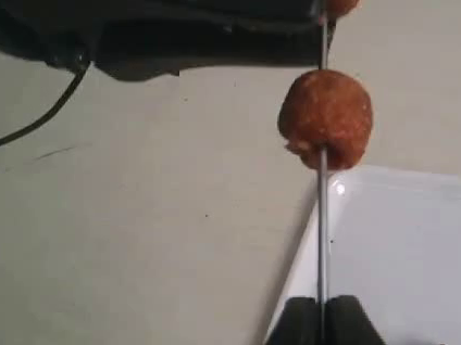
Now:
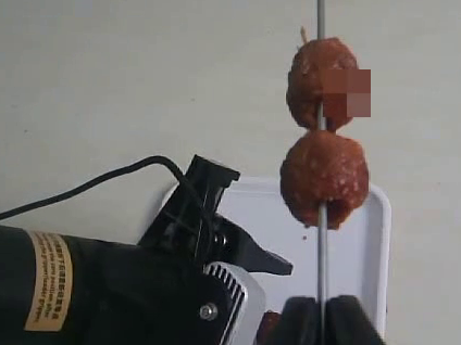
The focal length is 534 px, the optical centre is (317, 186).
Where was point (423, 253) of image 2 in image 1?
out of view
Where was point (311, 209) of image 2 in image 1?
moved
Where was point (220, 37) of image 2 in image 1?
[392, 3]
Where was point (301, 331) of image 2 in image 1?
on the gripper
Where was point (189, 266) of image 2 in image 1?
moved
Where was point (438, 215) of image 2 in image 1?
out of view
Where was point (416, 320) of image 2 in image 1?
out of view
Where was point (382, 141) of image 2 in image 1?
out of view
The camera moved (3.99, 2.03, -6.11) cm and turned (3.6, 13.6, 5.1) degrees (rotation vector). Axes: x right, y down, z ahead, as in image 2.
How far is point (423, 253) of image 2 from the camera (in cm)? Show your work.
Match in image 1: out of view, so can't triangulate
Depth: about 40.9 cm
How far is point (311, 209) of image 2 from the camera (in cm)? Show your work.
Match in image 1: it moved, so can't triangulate
Depth: about 11.6 cm
